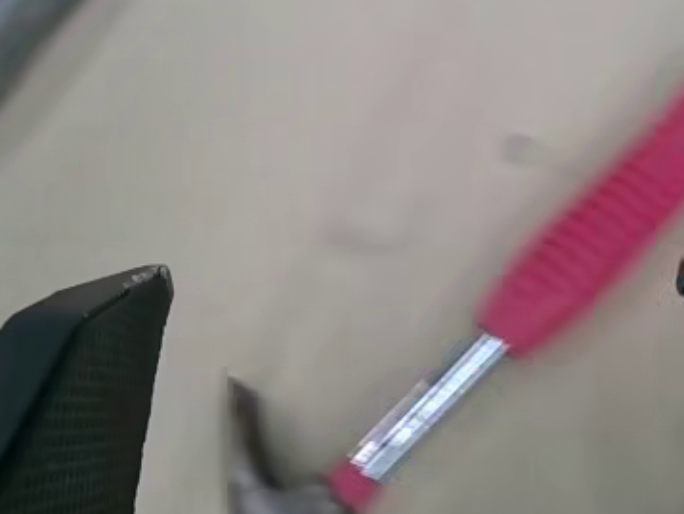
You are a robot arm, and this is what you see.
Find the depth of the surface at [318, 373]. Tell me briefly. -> 19.2cm from the camera.
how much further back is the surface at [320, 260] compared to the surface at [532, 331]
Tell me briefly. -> About 2.7cm.
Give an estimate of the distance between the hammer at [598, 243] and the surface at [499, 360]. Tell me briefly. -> Around 3.6cm.
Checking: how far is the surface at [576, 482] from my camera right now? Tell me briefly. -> Depth: 16.7cm.
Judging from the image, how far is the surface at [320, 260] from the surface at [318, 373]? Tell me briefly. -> Around 3.1cm, point to point.
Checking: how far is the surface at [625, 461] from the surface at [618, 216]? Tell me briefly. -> It comes to 5.6cm.
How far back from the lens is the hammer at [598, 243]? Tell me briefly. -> 17.6cm, roughly.
